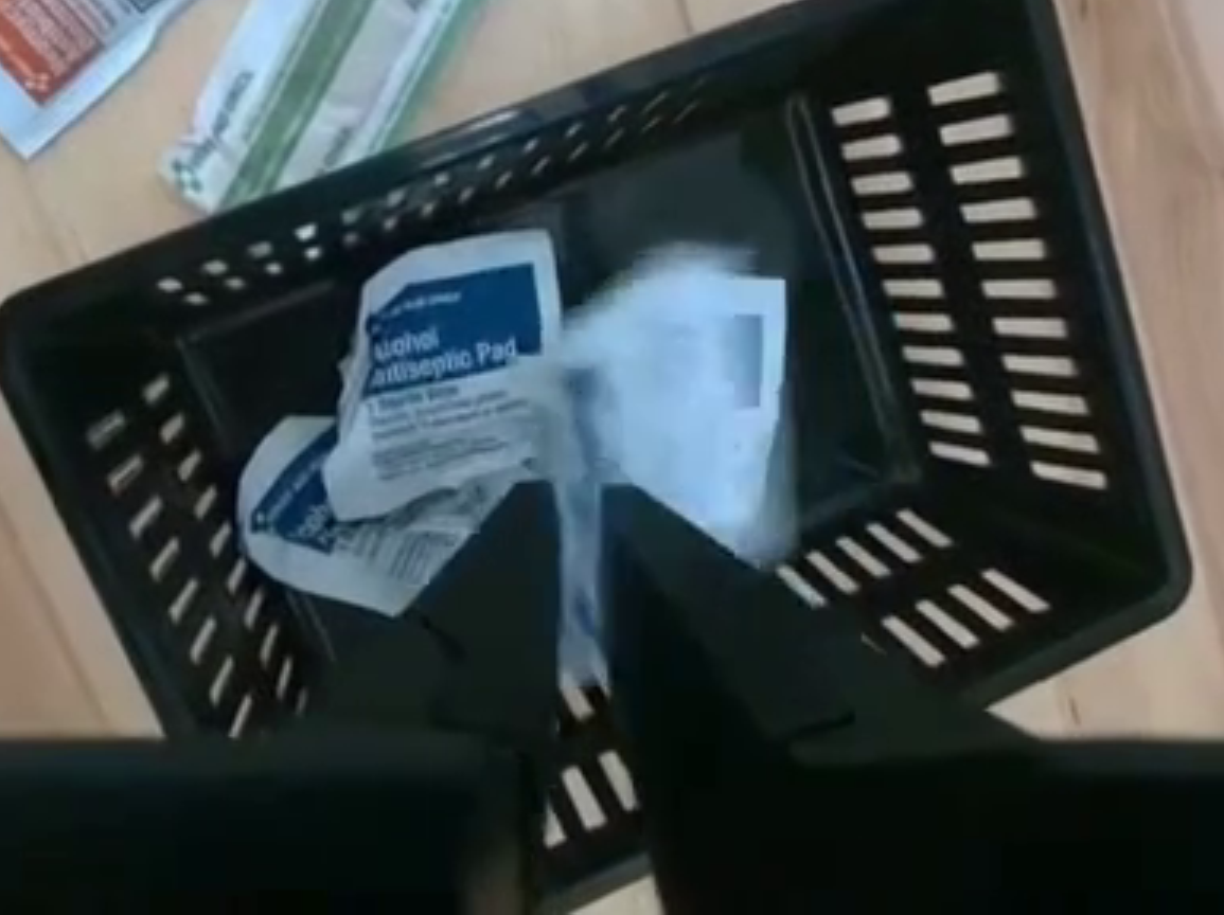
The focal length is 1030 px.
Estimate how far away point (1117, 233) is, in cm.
21.5
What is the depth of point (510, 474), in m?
0.176
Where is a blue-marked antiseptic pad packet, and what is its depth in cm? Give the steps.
Pixel: (449, 408)
Opposite edges: (436, 487), (454, 243)
Size in pixels = √((454 - 436)² + (487 - 243)²) = 245 px
Physical size ≈ 4.2 cm
Distance from the camera = focal length · physical size / size in pixels = 1030 · 4.2 / 245 = 17.7 cm
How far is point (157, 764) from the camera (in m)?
0.035
